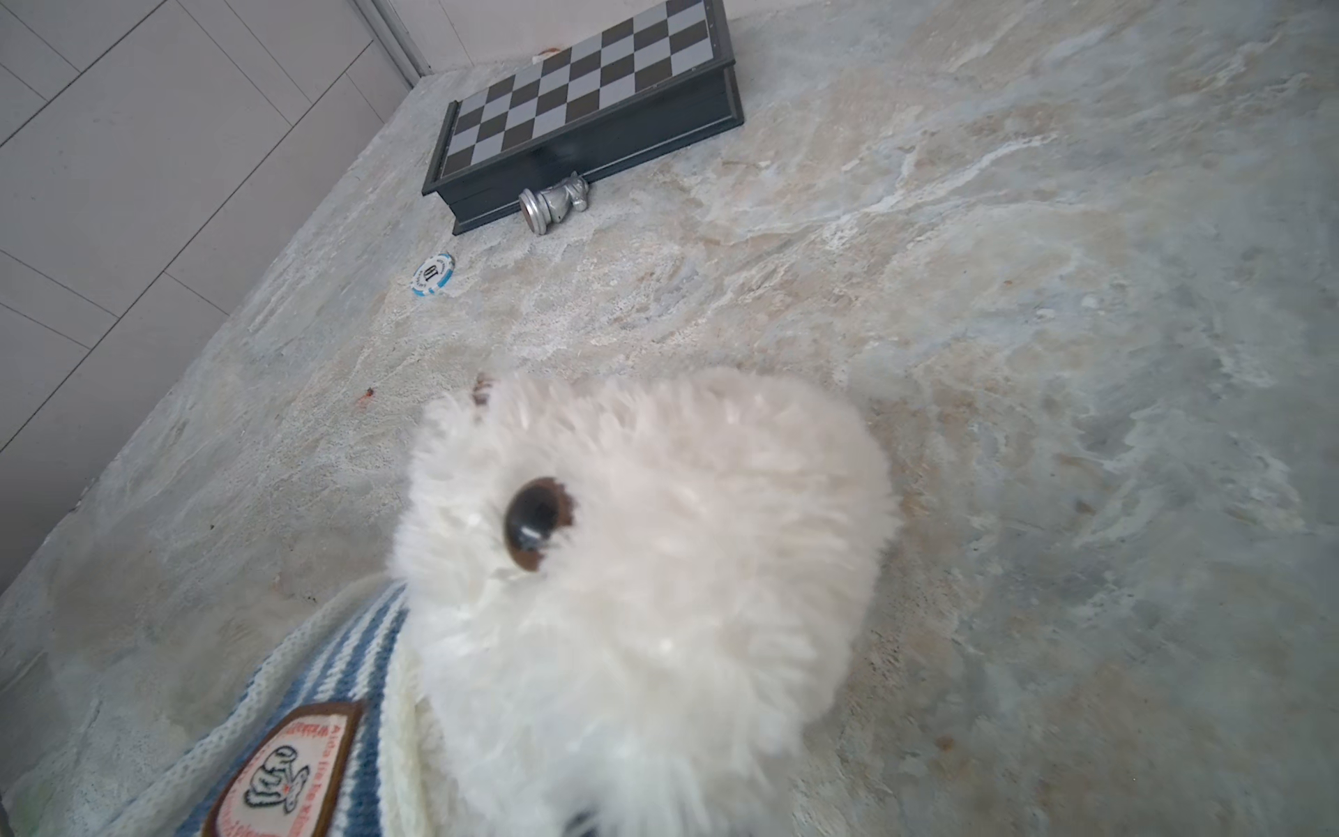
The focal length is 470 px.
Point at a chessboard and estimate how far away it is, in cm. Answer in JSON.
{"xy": [634, 94], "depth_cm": 32.8}
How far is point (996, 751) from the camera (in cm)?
15.1
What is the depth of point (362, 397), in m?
0.351
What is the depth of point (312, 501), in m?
0.320
